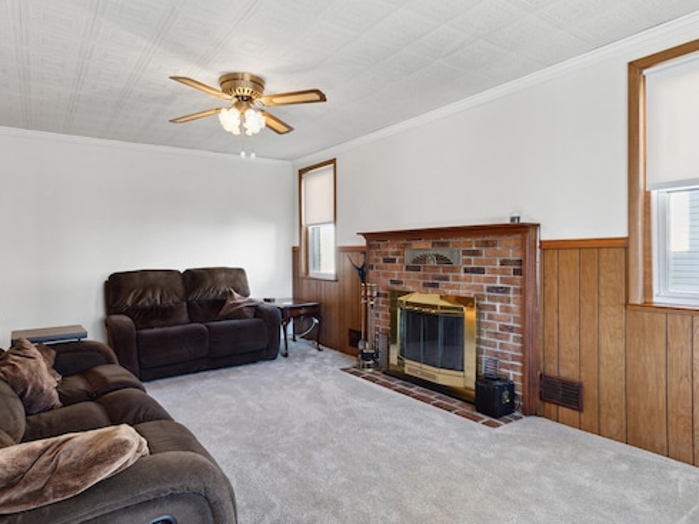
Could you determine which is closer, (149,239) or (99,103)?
(99,103)

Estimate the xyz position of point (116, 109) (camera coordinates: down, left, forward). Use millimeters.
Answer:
(-1368, 2083, 3928)

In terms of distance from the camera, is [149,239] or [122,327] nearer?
[122,327]

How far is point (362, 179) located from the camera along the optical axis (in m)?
5.10

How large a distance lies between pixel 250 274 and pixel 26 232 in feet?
8.41

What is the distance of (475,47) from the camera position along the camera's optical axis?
2878mm

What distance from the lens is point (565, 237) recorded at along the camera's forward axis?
3213 millimetres

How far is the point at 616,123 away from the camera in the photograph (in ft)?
9.52

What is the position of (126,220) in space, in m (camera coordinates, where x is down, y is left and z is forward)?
(-0.48, 2.58, 5.13)

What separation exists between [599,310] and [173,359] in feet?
11.9

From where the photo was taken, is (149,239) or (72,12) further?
(149,239)

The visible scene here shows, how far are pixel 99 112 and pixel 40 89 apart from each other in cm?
60

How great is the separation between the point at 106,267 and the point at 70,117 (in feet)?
5.49

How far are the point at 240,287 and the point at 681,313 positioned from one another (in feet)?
14.2

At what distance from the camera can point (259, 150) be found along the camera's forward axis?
18.4ft

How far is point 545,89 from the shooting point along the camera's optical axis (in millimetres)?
3281

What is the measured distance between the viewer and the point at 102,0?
7.35ft

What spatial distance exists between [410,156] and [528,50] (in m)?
1.67

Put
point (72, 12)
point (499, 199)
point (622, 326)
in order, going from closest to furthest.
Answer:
point (72, 12), point (622, 326), point (499, 199)

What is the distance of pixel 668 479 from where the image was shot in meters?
2.49

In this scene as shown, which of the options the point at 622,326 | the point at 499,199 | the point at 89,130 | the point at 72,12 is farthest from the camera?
the point at 89,130

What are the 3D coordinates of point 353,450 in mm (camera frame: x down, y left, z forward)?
(1150, -23, 2805)

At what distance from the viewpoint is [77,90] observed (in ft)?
11.4
